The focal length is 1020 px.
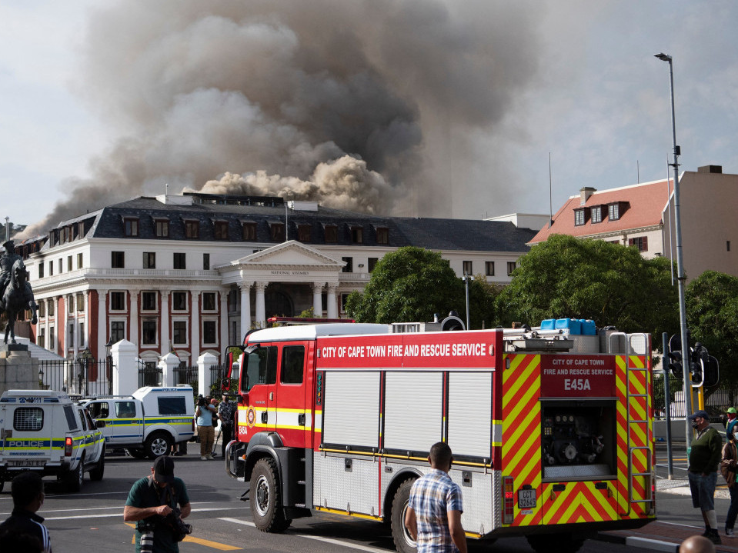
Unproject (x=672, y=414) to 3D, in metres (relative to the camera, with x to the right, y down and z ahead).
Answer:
(14.08, 6.40, 47.11)

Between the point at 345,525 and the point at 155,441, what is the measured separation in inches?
686

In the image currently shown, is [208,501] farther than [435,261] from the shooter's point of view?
No

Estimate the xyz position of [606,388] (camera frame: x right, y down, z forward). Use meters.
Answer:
(2.91, 1.38, 12.49)

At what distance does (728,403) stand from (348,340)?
140ft

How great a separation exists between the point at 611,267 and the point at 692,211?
27.7m

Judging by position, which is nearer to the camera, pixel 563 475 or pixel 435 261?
pixel 563 475

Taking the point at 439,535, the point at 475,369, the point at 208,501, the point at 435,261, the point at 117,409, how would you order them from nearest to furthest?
the point at 439,535, the point at 475,369, the point at 208,501, the point at 117,409, the point at 435,261

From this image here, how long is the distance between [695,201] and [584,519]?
70.4 metres

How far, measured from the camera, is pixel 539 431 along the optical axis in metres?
12.0

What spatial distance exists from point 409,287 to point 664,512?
48303 mm

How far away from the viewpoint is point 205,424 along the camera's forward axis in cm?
3092

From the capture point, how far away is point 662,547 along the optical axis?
1423 cm

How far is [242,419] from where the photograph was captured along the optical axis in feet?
56.1

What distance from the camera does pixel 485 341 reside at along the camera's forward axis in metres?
12.0

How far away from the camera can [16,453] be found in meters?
21.2

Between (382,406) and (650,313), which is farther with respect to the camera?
(650,313)

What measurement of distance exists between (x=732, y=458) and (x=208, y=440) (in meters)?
19.2

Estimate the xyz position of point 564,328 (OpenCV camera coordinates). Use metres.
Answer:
(2.42, 0.64, 12.61)

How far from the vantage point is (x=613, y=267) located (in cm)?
5369

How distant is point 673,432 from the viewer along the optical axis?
4073 centimetres

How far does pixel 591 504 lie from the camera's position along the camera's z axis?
12292mm

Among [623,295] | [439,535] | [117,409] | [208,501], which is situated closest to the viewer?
[439,535]
